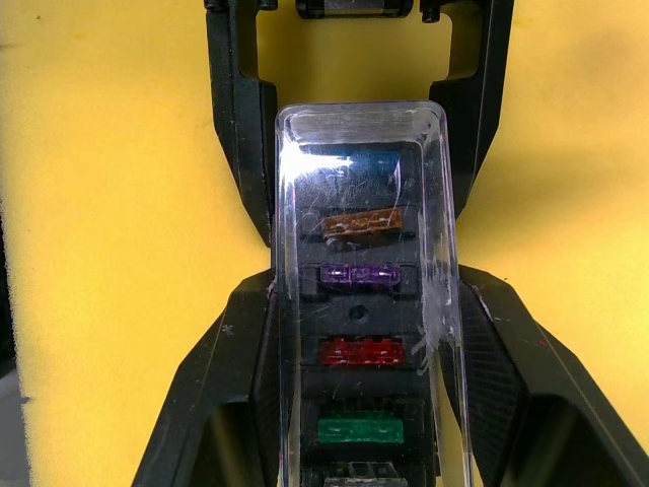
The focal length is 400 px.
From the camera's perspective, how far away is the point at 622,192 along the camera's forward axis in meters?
0.133

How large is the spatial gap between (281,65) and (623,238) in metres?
0.129

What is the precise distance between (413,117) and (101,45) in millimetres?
115

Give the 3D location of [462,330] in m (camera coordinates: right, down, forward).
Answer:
(0.028, 0.018, 0.081)

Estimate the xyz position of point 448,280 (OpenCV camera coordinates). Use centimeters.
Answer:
(2.7, 0.9, 8.6)

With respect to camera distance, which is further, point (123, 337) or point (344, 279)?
point (123, 337)

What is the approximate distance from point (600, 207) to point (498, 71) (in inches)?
2.62

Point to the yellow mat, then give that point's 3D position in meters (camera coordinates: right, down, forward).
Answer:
(113, 222), at (-0.070, -0.006, 0.130)

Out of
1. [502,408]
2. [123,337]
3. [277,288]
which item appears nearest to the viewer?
[502,408]

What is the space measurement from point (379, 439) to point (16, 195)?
0.451ft

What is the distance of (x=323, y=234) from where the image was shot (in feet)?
0.294

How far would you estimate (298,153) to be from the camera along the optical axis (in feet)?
0.305

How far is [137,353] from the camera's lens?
0.126 metres

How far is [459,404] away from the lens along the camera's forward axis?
3.15 inches

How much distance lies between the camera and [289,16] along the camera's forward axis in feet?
0.445

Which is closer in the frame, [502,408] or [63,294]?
[502,408]

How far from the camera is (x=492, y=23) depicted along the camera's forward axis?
9.6 centimetres

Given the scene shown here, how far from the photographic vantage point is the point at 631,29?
0.138 meters

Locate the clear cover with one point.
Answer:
(363,305)
